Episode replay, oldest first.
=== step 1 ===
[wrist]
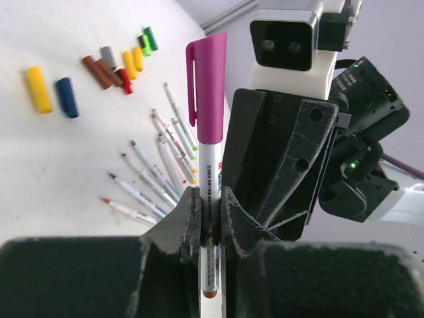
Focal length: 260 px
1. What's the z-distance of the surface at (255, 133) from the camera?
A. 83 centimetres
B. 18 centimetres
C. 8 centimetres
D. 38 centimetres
B.
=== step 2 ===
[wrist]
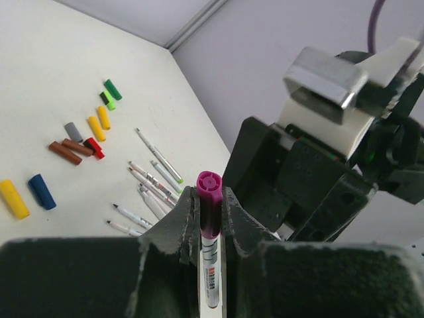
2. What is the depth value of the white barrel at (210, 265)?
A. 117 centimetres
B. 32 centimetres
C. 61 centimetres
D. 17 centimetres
D.
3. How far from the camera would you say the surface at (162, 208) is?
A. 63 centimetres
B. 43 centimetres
B.
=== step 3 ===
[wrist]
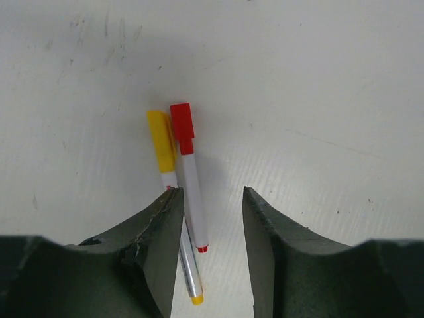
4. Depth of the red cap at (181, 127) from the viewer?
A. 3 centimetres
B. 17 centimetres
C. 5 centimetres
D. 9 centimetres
B.
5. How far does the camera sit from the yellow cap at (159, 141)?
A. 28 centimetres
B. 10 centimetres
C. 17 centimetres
C.
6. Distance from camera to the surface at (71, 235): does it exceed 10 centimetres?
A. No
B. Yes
B.
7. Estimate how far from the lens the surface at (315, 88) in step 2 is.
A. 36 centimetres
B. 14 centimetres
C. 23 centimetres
B.
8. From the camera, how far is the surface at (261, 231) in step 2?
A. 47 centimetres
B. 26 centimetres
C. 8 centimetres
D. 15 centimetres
C.
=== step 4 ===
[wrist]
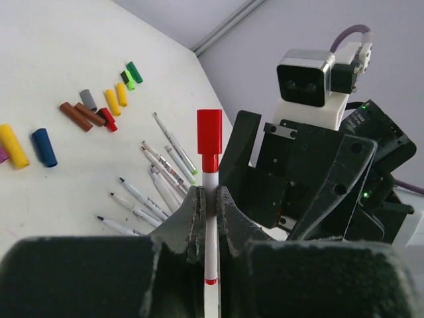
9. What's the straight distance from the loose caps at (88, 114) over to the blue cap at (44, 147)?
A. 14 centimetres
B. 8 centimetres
B.
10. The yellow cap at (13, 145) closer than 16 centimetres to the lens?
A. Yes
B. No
B.
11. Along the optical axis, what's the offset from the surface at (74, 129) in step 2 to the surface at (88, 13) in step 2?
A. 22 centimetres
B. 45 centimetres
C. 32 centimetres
A.
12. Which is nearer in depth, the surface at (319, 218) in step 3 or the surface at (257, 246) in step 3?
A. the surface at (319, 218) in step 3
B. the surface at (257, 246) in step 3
B.
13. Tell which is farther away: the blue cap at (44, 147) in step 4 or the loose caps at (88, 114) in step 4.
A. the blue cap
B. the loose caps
B.
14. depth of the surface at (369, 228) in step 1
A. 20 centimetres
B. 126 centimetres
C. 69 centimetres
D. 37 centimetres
C.
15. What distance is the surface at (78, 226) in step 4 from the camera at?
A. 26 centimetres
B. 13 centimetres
A.
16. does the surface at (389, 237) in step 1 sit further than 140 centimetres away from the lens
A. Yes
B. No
B.
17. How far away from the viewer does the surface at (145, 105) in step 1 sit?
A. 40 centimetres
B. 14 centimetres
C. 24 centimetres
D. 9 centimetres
A.
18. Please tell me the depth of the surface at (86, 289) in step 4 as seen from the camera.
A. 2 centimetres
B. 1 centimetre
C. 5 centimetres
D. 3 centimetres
D.
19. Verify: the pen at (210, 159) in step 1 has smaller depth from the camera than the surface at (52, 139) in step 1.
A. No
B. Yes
B.
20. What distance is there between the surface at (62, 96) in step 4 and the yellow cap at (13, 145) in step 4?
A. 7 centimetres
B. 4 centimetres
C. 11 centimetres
C.
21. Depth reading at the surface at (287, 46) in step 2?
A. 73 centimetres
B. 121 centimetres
A.
